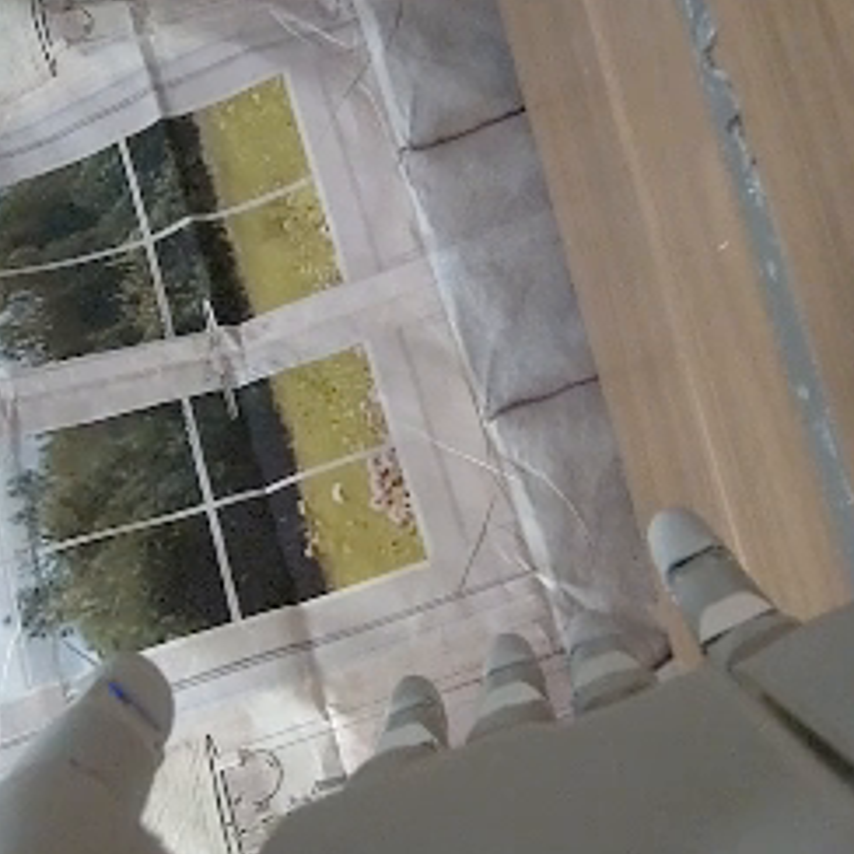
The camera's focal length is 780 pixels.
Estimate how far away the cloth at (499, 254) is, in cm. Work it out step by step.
Real size ≈ 17.4 cm
Edge pixels: (463, 139), (542, 393)
Size in pixels = √((542 - 463)² + (393 - 139)²) = 266 px
Distance from the camera = focal length · real size / size in pixels = 780 · 17.4 / 266 = 51.0 cm
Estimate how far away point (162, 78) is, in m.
0.56
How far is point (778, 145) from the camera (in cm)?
22.2
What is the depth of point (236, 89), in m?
0.56
